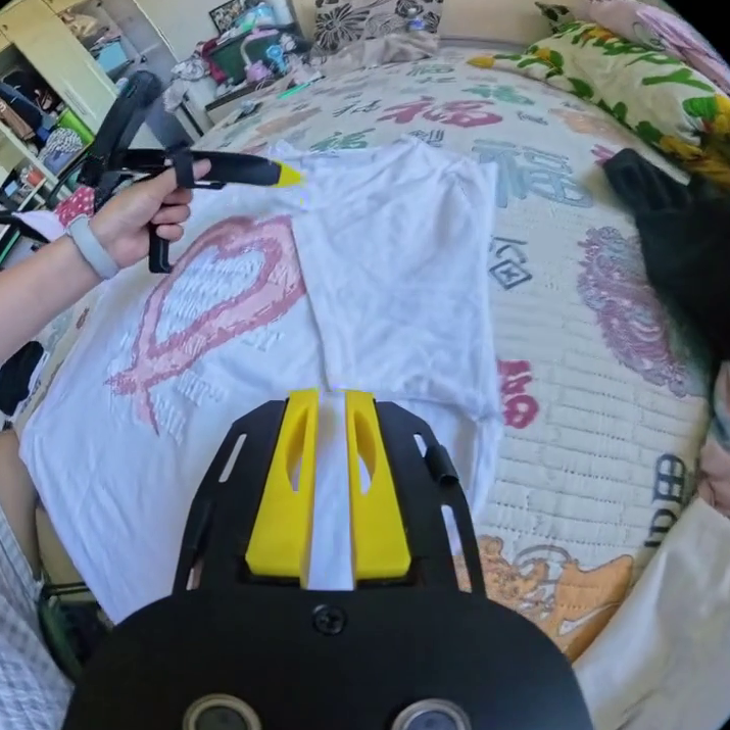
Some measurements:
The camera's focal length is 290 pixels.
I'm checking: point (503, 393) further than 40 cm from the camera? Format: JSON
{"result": false}
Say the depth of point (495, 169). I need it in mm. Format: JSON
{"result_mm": 306}
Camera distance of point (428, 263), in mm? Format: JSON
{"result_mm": 253}
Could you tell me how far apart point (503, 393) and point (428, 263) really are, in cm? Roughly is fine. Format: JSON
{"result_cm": 13}
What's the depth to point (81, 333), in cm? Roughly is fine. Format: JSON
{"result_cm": 40}
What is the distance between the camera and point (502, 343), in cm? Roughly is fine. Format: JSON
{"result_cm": 21}
